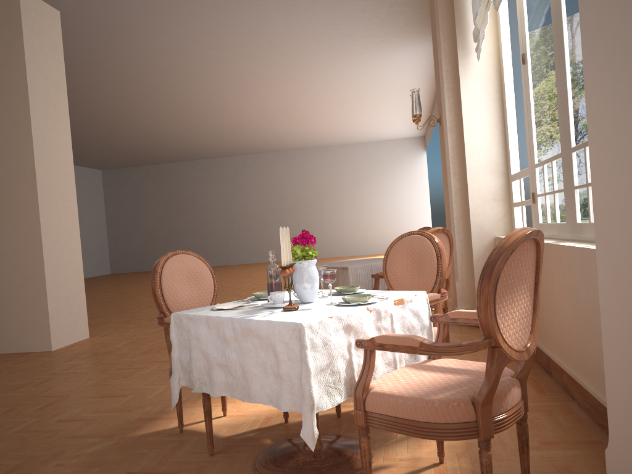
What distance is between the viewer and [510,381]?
1784mm

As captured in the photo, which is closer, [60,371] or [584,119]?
[584,119]

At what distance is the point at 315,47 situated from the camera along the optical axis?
9.04 meters

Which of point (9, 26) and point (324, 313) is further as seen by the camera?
point (9, 26)

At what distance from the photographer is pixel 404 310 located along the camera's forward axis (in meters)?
2.21

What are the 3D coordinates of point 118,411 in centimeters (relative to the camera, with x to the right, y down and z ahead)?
(-117, 100, 326)

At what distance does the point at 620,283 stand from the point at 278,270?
138 cm

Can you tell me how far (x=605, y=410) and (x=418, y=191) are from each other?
17201mm

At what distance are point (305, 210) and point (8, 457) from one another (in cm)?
1738

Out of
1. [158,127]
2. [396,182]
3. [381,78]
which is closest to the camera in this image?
[381,78]

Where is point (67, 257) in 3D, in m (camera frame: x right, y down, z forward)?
(-2.64, 0.15, 5.82)

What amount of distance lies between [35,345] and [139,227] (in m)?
16.0

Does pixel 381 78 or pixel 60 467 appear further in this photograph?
pixel 381 78

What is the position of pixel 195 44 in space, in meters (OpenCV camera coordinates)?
(-1.86, -3.07, 8.45)

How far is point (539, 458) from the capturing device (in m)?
2.17

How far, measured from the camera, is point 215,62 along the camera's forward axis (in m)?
9.37

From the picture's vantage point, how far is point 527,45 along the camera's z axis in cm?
381

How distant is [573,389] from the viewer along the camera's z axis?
2.81 metres

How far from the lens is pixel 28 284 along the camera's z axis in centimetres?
547

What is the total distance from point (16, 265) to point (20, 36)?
7.42 ft

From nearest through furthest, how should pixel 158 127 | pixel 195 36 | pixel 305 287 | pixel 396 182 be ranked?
1. pixel 305 287
2. pixel 195 36
3. pixel 158 127
4. pixel 396 182

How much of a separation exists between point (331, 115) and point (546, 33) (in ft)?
37.1

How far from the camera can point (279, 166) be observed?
785 inches
